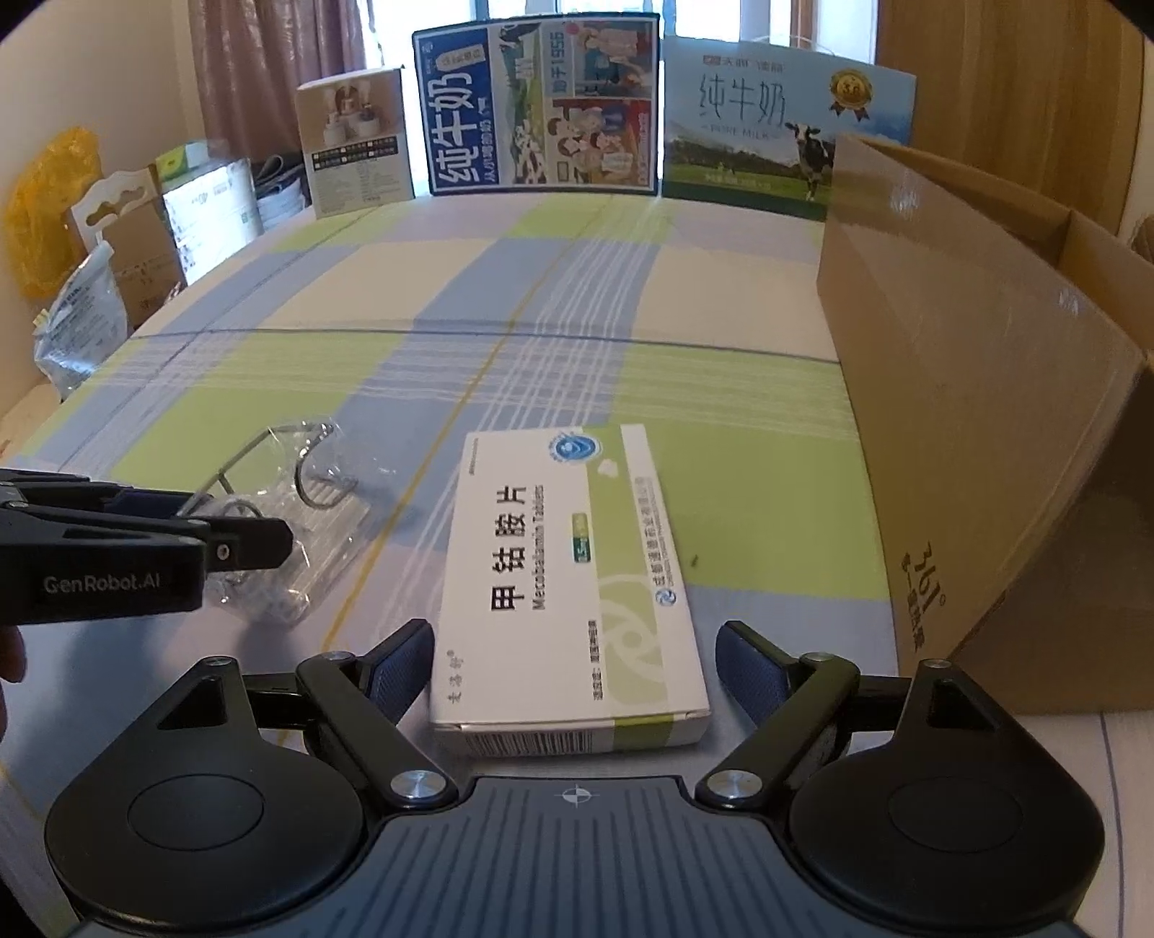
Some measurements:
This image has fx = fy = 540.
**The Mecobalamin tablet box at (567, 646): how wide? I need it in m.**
0.06 meters

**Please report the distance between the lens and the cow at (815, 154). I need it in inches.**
18 inches

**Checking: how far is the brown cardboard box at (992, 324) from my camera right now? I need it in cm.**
11 centimeters

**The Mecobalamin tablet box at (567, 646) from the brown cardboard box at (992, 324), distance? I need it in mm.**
142 millimeters

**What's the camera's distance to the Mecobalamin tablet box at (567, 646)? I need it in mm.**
123 millimeters

